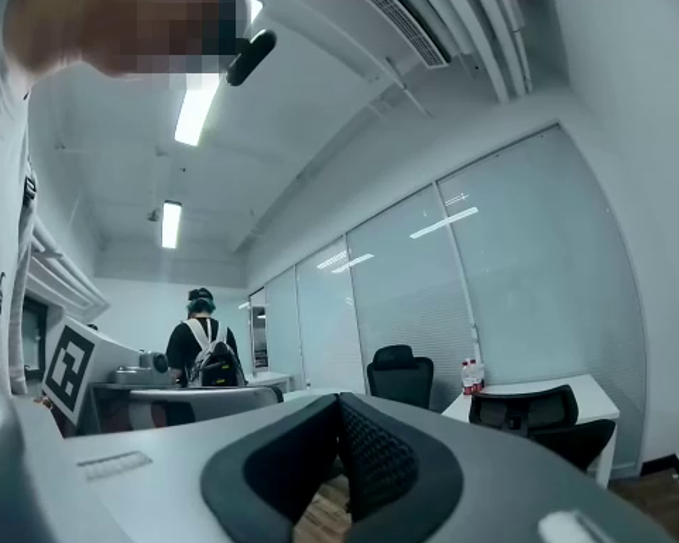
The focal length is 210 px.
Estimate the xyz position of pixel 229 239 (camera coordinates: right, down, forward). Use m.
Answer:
(-2.310, -0.714, 4.249)

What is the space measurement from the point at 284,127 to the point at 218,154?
0.895 metres

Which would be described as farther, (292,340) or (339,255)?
(292,340)

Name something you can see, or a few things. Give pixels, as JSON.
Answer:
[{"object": "chair", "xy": [539, 419]}]

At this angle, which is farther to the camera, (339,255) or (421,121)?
(339,255)

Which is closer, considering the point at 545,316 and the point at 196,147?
the point at 545,316

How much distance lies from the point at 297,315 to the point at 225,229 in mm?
2297

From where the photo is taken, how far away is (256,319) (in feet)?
14.588

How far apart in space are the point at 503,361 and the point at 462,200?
126.3cm

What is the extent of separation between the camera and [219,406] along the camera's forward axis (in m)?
0.111

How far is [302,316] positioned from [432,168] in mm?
2437

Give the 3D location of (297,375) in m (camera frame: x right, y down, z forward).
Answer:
(-0.663, 1.591, 3.004)

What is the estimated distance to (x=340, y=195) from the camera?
8.700 ft

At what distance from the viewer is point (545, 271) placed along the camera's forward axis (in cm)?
105.6

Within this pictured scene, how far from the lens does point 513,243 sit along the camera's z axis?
1.238 m

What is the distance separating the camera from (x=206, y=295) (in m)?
1.455

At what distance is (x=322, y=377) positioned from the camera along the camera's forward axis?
8.432ft

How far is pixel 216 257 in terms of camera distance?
4521mm
